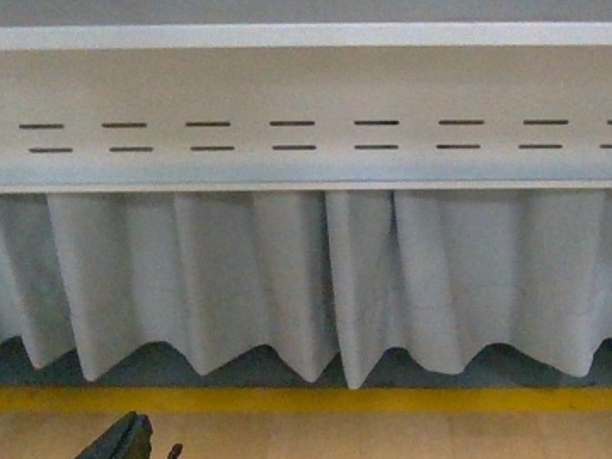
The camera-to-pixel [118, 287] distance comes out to 923 mm.
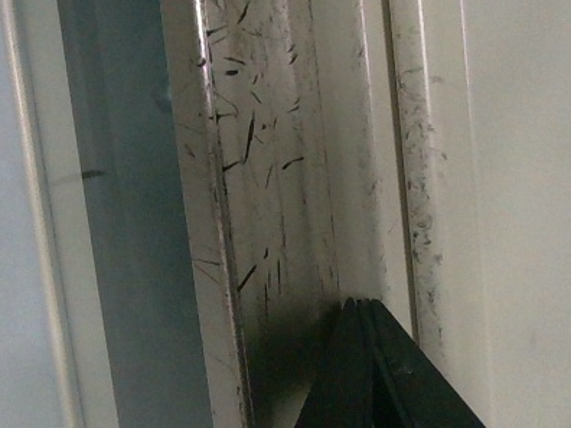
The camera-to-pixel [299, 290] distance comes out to 94 mm.
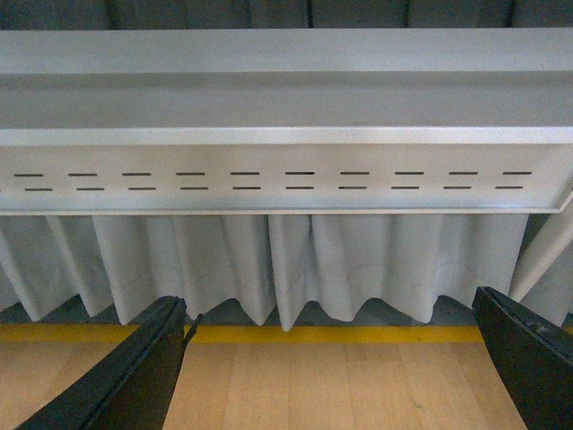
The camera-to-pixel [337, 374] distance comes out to 738 mm.
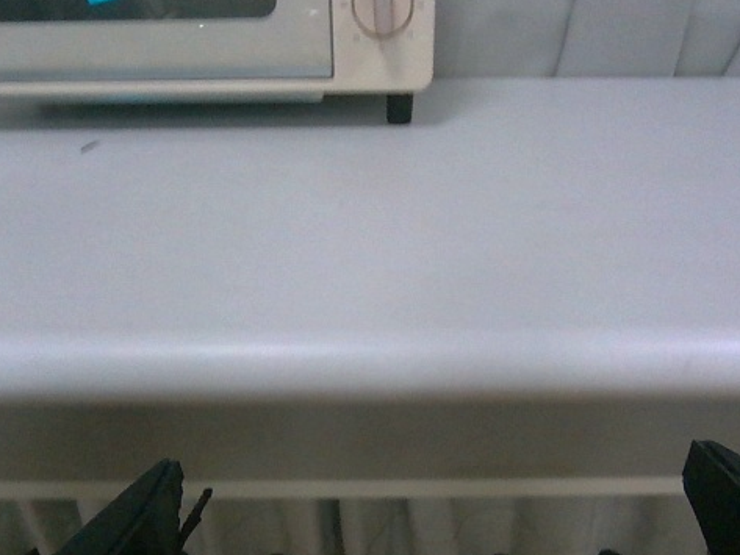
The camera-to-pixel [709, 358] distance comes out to 235 mm.
